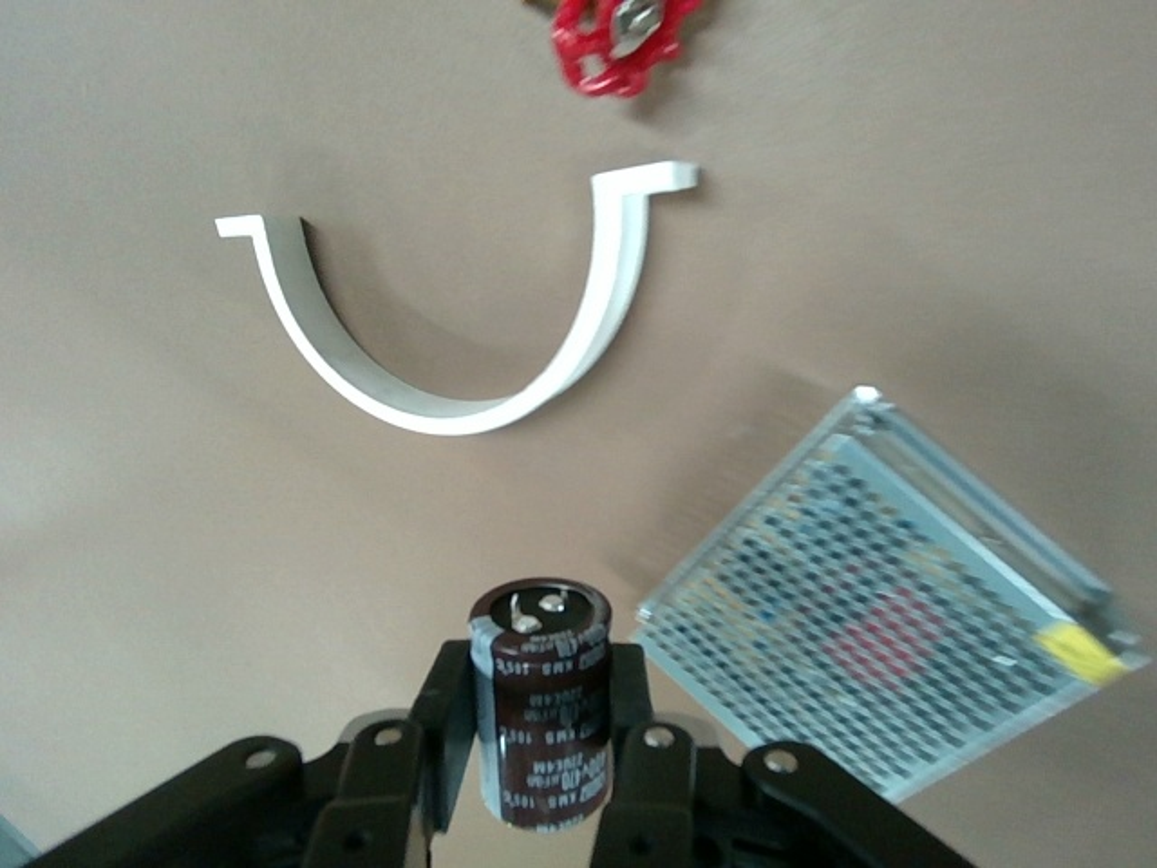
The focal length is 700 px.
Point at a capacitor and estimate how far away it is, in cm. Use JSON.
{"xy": [539, 632], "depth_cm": 14.9}
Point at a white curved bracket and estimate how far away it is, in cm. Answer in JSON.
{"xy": [302, 308], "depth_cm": 29.4}
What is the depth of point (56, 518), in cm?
45.3
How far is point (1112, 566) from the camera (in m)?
0.217
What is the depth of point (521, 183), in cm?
25.4
